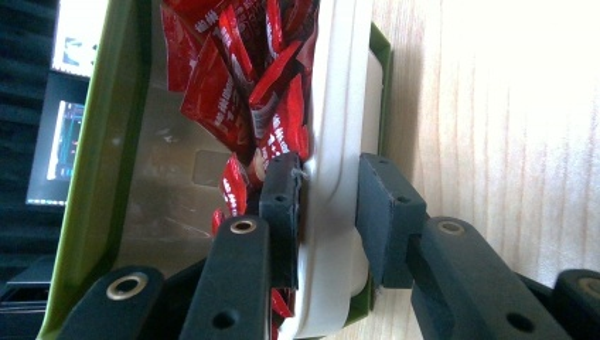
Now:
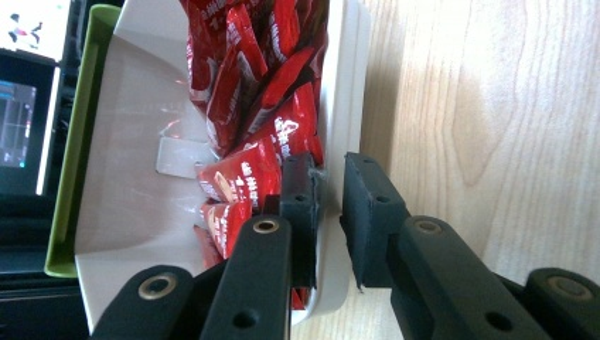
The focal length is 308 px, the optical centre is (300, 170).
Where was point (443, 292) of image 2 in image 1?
on the gripper
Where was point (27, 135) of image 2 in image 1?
hidden
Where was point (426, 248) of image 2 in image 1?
on the gripper
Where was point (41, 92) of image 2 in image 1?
hidden
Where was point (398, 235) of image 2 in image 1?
on the gripper
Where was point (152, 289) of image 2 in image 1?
on the gripper
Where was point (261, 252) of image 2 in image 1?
on the gripper
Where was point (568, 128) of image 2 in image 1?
out of view
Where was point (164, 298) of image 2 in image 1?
on the gripper
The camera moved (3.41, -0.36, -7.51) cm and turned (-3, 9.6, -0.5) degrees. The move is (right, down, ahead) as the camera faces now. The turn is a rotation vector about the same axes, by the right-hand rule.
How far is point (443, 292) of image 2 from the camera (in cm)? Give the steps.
Same point in image 1: it moves with the camera, so can't triangulate
Estimated depth: about 5.2 cm
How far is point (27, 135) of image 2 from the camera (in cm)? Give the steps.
Same point in image 1: hidden, so can't triangulate
Estimated depth: about 144.3 cm
